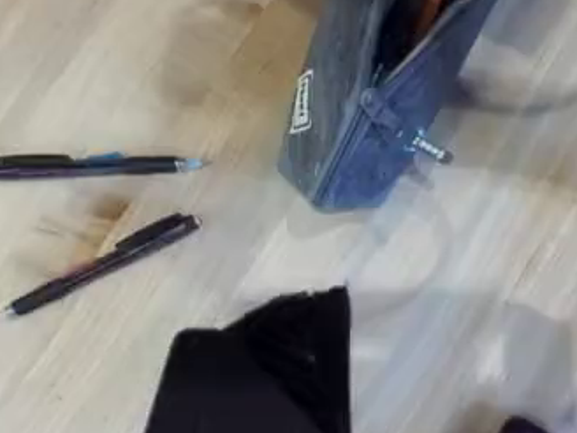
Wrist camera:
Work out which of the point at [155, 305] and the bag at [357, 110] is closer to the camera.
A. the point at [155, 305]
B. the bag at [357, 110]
B
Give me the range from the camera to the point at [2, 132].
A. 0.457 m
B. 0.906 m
A
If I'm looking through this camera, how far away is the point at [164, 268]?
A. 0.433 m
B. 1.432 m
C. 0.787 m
A
